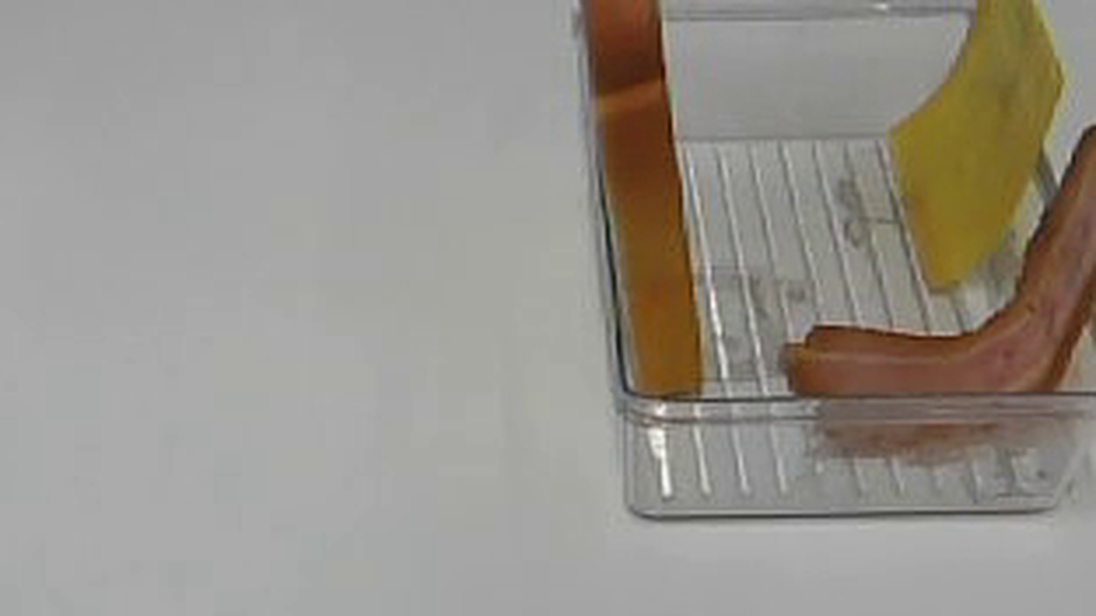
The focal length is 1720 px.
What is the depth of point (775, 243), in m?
0.560
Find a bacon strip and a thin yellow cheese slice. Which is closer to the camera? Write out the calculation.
Bacon strip: pixel (1020, 355), depth ≈ 49.2 cm
Thin yellow cheese slice: pixel (964, 152), depth ≈ 54.8 cm
Comparison: 49.2 < 54.8
Closer: bacon strip
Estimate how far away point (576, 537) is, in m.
0.477
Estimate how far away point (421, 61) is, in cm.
62.5
